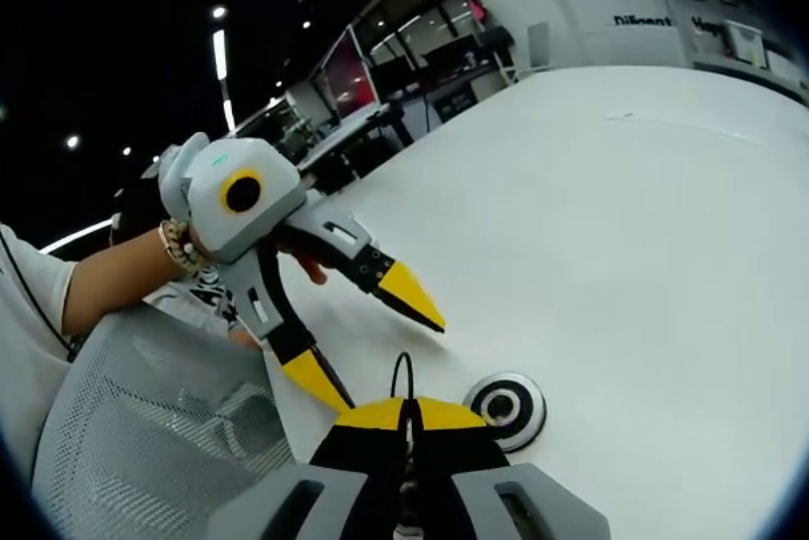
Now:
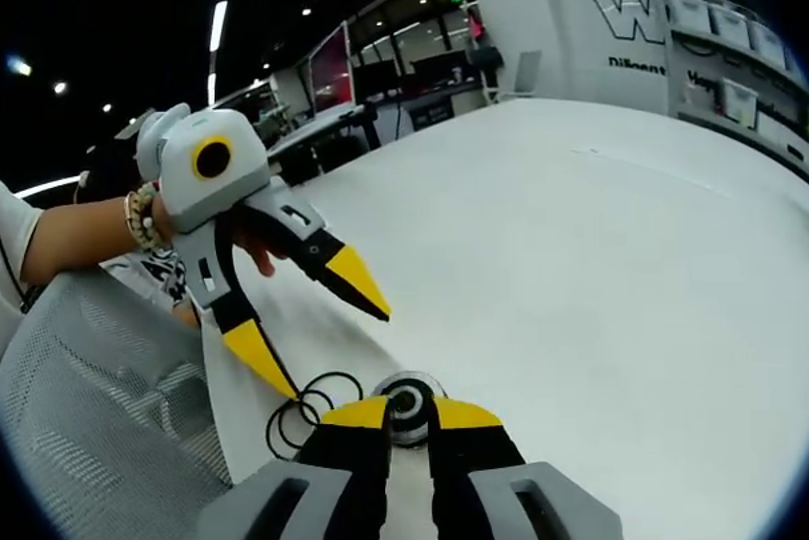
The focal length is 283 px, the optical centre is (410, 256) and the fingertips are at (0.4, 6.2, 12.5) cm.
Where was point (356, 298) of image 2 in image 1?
[412, 313]
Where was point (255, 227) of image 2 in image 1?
[299, 243]
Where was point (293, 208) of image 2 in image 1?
[336, 224]
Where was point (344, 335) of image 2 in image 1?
[407, 339]
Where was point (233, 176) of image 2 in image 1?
[267, 204]
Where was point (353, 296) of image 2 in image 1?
[410, 312]
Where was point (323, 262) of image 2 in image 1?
[375, 281]
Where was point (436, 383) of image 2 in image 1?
[531, 382]
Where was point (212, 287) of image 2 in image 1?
[264, 318]
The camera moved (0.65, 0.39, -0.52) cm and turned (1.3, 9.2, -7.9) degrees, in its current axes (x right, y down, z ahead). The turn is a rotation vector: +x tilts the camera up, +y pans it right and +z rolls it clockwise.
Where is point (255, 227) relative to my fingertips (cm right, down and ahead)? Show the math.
In image 1: (299, 243)
Lens distortion: too large to triangulate
Estimated depth: about 17.5 cm
Right of the camera: about -10.8 cm
Down from the camera: about -2.0 cm
Offset = (right, down, depth) - fingertips = (-10.8, -2.0, 17.5) - (0.4, 6.2, 12.5) = (-11.2, -8.2, 5.0) cm
Would closing now pinch that exact spot? no
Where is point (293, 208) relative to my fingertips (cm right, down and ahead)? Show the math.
In image 1: (336, 224)
Lens distortion: small
With the camera's turn undone = (336, 224) rotated by (-1.3, -9.2, 7.9) degrees = (290, 215)
Parallax in y = 215 - 208 = 7 px, too small to triangulate
Estimated depth: about 17.2 cm
Right of the camera: about -7.6 cm
Down from the camera: about -3.1 cm
Offset = (right, down, depth) - fingertips = (-7.6, -3.1, 17.2) - (0.4, 6.2, 12.5) = (-8.0, -9.3, 4.7) cm
Would closing now pinch that exact spot? no
